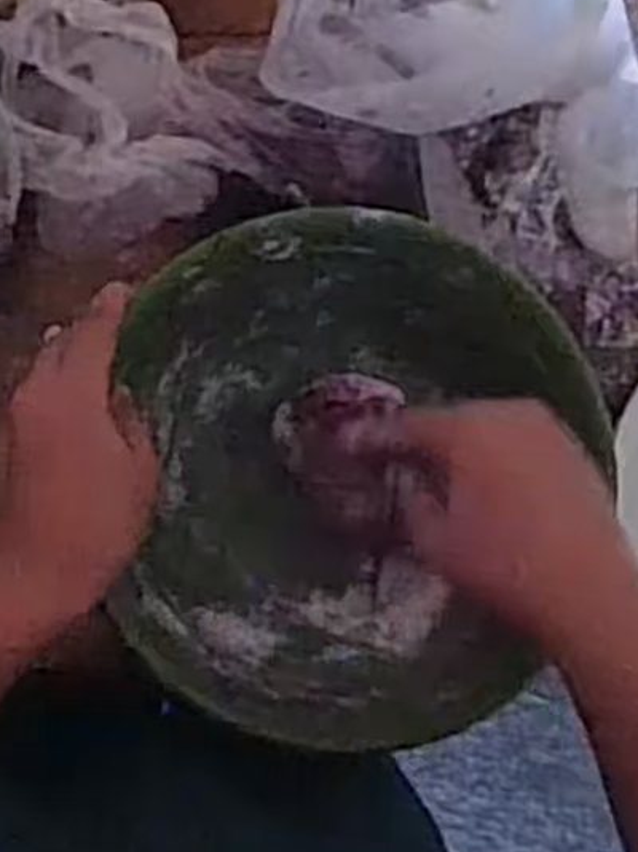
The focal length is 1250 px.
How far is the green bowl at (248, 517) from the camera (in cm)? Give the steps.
Opposite edges: (360, 206), (360, 754)
Actual size ≈ 26.5 cm
Size in pixels = 754 - 206 = 548 px
Depth = focal length · actual size / size in pixels = 1250 · 26.5 / 548 = 60.4 cm
